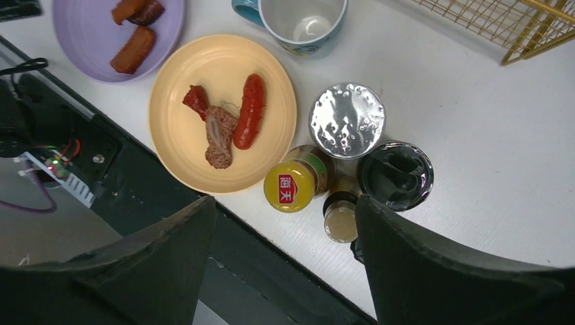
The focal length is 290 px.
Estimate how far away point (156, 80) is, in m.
0.38
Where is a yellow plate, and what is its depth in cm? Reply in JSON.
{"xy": [214, 62], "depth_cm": 37.9}
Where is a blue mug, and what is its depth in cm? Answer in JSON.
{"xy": [302, 23], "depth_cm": 36.0}
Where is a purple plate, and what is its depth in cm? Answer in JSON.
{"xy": [92, 38], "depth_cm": 41.5}
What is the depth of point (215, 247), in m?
0.41
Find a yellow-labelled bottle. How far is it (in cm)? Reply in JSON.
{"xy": [300, 179], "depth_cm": 18.4}
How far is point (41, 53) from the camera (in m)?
0.44
